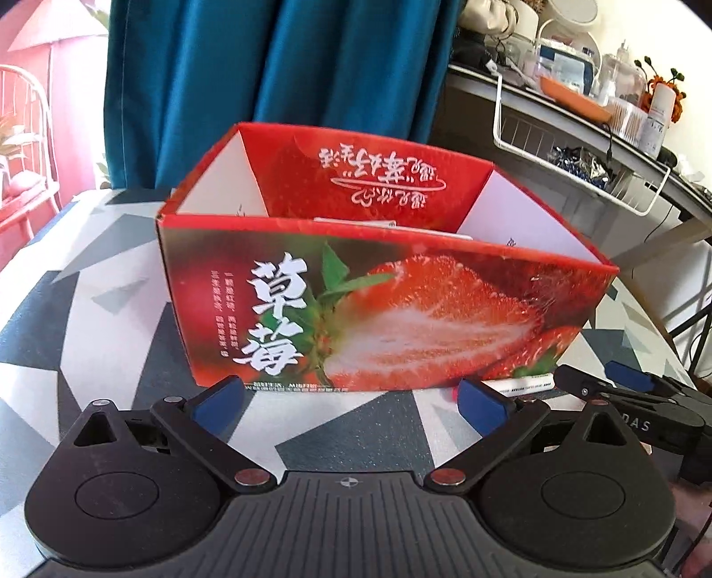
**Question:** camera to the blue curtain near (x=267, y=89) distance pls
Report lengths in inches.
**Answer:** 14.1 inches

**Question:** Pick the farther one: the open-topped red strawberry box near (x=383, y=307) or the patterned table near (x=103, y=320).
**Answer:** the patterned table

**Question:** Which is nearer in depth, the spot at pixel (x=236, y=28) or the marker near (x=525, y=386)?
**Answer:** the marker near (x=525, y=386)

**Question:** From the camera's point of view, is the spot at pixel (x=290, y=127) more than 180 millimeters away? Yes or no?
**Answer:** yes

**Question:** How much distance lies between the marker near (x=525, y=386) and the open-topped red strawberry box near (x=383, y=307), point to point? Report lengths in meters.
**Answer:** 0.159 meters

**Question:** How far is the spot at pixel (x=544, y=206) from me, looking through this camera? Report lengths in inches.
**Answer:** 10.8 inches

